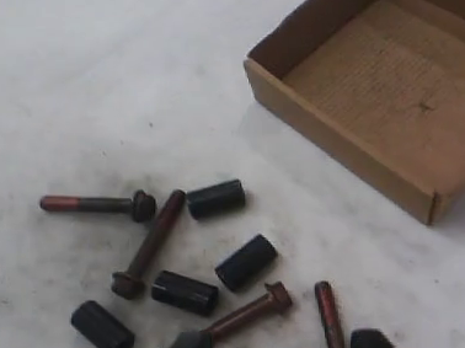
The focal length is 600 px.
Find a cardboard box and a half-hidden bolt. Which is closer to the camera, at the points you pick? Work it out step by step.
Cardboard box: pixel (413, 67), depth ≈ 41.5 cm
Half-hidden bolt: pixel (127, 282), depth ≈ 34.5 cm
Comparison: 34.5 < 41.5
Closer: half-hidden bolt
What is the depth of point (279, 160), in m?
0.391
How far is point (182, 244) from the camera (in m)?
0.369
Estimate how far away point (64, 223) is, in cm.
38.3
